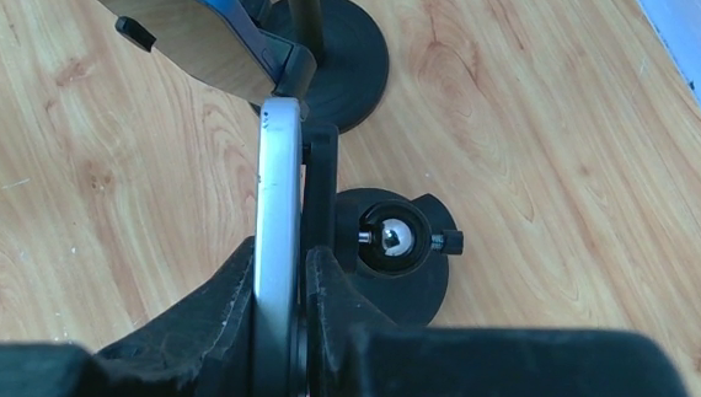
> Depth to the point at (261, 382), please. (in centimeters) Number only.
10.2
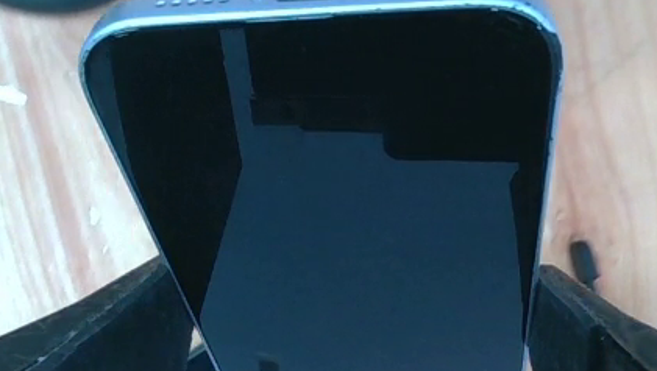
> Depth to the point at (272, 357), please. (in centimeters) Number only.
14.4
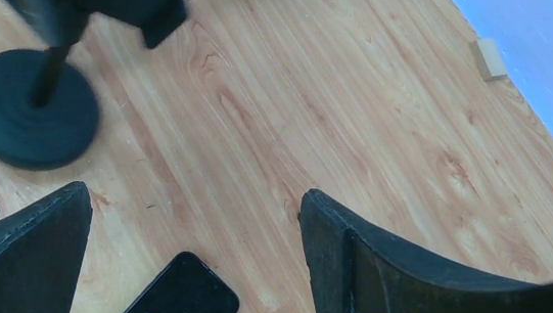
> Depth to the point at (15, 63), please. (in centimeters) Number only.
36.5
